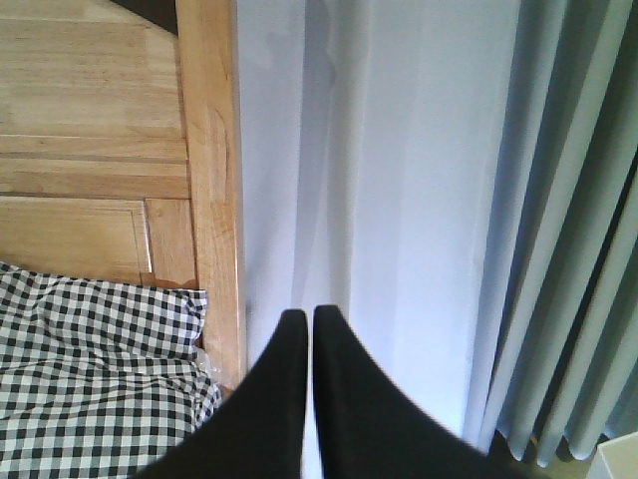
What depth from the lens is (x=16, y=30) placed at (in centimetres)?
59.3

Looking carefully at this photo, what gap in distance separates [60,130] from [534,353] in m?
0.986

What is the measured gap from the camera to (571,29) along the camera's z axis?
0.790 metres

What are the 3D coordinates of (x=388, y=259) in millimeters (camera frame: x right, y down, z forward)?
(132, 69, 817)

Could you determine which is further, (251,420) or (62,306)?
(62,306)

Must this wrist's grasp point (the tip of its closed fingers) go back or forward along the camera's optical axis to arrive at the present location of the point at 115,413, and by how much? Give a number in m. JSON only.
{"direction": "forward", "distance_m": 0.440}

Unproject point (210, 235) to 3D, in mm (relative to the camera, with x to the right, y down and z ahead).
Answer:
(-133, 23, 673)

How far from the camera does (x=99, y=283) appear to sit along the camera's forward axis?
699 mm

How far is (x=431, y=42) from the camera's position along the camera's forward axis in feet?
2.322

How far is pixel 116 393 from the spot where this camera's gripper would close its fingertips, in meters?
0.547

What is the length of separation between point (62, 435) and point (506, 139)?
761 millimetres

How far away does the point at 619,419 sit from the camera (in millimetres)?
1168

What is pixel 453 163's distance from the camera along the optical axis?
2.505 ft

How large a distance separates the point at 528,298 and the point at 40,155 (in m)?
0.869

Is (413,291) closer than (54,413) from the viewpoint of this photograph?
No

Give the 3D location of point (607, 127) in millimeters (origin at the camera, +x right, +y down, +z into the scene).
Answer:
(508, -154, 848)

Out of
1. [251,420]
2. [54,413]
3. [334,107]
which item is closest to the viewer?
[251,420]

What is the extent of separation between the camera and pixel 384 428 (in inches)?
2.74

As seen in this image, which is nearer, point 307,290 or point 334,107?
point 334,107

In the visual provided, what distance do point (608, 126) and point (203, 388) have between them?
77.5 centimetres

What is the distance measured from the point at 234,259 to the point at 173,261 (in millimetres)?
88

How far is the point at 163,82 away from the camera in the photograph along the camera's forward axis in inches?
23.88

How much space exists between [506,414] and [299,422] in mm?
1256

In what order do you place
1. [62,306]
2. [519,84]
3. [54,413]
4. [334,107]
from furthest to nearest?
1. [519,84]
2. [334,107]
3. [62,306]
4. [54,413]

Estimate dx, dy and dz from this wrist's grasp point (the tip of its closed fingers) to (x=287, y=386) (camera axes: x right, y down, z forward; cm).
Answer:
(-0.4, -0.2, -3.8)

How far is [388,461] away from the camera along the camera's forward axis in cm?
6.1

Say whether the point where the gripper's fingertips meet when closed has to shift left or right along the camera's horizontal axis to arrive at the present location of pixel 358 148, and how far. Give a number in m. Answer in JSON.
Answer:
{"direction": "right", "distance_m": 0.071}
